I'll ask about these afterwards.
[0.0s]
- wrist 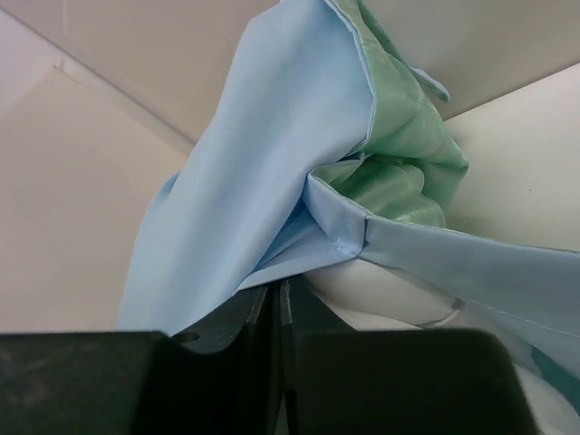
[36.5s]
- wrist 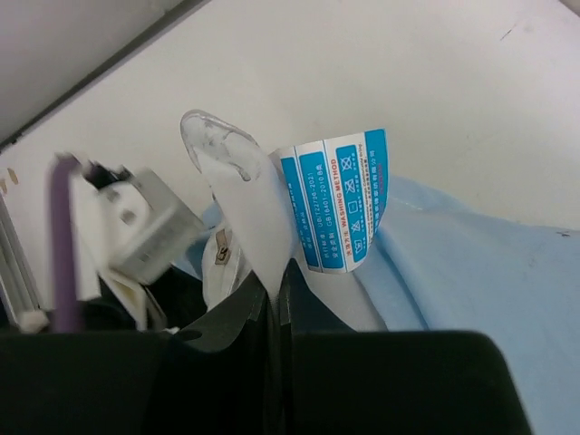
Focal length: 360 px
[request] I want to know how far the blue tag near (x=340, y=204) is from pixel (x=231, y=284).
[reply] Roughly 2.3 in.
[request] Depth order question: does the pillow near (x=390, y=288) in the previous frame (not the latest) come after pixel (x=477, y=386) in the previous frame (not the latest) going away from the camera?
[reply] Yes.
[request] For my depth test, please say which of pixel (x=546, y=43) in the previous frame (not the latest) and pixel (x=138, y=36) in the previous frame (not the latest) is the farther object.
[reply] Probably pixel (x=138, y=36) in the previous frame (not the latest).
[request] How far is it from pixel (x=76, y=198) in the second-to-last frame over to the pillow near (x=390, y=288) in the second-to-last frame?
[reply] It comes to 29.8 in.
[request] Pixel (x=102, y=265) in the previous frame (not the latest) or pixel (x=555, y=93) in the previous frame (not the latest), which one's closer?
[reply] Looks like pixel (x=555, y=93) in the previous frame (not the latest).
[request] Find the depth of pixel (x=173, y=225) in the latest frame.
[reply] 6.8 in, roughly.
